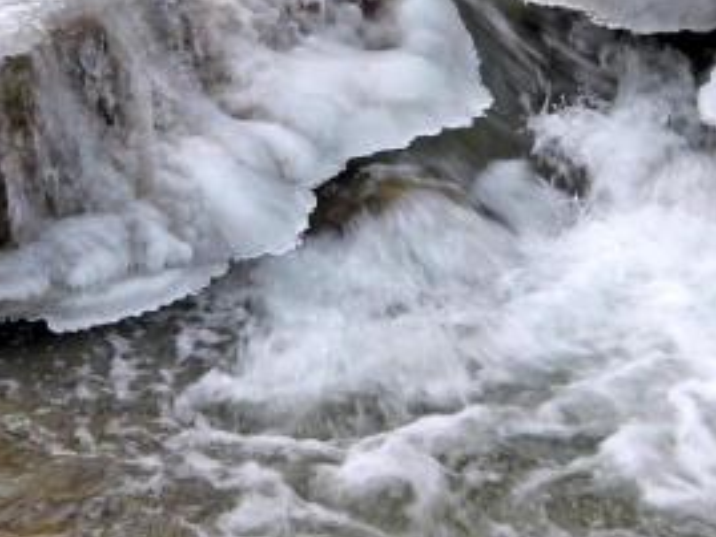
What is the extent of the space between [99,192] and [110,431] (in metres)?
0.87

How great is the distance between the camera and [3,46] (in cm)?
486

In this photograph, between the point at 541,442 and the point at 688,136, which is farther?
the point at 688,136

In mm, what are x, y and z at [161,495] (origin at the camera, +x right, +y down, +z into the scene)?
(-553, 639, 4331)

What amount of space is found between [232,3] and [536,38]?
1.44m

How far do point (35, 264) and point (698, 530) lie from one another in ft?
7.15

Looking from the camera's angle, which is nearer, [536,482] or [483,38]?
[536,482]

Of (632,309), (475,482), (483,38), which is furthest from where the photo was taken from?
(483,38)

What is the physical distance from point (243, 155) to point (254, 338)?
69 cm

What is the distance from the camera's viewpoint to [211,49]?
5.54 metres

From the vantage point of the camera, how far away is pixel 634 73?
6.42 metres

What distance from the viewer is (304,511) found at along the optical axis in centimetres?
430

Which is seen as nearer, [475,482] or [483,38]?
[475,482]

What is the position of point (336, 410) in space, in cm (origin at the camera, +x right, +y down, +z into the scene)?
(-7, 44, 475)

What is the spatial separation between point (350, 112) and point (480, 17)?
3.58 feet

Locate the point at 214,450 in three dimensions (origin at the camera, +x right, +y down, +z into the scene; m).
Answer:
(-0.42, 0.54, 4.55)

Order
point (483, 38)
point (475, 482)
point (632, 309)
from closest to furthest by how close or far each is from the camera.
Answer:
point (475, 482), point (632, 309), point (483, 38)

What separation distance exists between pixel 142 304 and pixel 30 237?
16.3 inches

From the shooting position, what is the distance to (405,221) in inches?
214

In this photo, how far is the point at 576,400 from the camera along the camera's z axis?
16.0ft

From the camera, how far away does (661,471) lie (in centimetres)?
456

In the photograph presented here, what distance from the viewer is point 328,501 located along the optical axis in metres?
4.35

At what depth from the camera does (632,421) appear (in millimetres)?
4764
